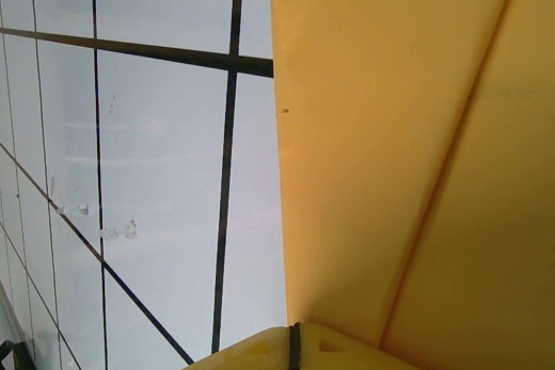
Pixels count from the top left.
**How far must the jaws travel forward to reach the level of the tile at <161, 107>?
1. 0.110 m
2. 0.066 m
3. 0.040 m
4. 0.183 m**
2

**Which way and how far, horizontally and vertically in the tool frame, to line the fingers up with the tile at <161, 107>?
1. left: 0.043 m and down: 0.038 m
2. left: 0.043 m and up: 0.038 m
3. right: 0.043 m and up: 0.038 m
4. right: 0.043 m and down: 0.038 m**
2

